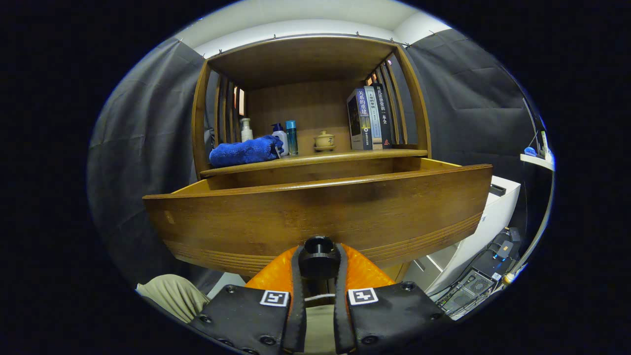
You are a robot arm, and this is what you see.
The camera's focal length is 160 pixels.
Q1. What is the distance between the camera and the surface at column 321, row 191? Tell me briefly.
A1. Looks like 0.134 metres.

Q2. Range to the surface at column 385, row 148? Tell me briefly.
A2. 0.492 metres.

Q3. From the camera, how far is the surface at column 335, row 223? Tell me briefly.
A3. Somewhere near 0.143 metres.

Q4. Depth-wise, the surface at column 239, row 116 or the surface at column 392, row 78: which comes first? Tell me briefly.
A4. The surface at column 392, row 78.

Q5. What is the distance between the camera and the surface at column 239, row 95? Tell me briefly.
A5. Roughly 0.488 metres.

